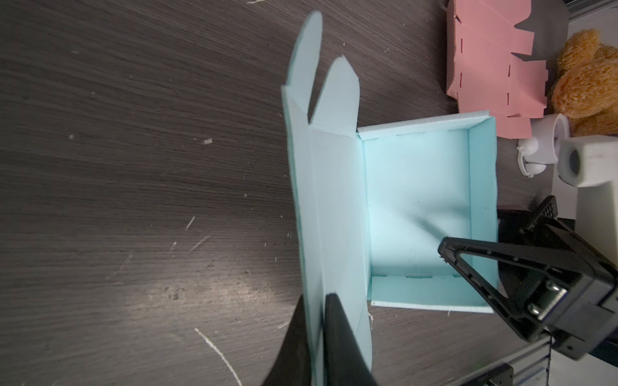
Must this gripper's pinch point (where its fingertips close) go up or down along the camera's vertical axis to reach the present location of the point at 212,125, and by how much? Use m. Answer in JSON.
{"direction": "up", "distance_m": 0.092}

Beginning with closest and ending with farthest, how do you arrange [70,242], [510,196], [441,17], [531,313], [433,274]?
1. [70,242]
2. [531,313]
3. [433,274]
4. [441,17]
5. [510,196]

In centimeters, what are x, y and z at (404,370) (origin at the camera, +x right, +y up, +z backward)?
(11.2, -22.3, -27.5)

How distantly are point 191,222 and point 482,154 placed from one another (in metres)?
0.25

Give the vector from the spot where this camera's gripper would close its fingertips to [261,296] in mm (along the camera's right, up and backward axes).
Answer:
(-47, -40, -92)

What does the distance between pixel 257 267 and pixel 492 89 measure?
1.399ft

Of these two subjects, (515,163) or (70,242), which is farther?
(515,163)

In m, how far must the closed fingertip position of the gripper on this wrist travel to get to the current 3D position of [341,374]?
0.04

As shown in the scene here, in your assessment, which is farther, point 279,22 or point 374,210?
point 374,210

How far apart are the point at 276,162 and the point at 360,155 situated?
0.09 m

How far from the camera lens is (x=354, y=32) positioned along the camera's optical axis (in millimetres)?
220

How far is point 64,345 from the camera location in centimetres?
13.1

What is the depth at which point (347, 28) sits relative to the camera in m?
0.22

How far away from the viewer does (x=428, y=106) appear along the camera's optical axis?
0.28m

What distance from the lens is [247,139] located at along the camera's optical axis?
0.575ft

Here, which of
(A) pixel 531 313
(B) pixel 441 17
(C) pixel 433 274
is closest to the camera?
(A) pixel 531 313

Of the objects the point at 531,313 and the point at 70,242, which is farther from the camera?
the point at 531,313

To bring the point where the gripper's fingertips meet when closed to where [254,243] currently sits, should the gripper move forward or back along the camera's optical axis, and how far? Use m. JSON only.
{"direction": "forward", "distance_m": 0.087}

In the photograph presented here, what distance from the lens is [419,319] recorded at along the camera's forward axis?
0.936 ft

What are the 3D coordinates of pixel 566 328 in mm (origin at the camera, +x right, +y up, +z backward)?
(172, -94, -149)

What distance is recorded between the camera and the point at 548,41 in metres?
0.45

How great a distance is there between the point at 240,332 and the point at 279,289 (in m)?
0.04

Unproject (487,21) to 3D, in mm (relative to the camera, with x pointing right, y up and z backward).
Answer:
(260, 232, -328)

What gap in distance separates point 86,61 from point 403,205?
268 millimetres

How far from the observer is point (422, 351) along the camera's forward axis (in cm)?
29.0

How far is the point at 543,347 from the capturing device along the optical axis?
1.593ft

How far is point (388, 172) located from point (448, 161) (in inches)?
2.23
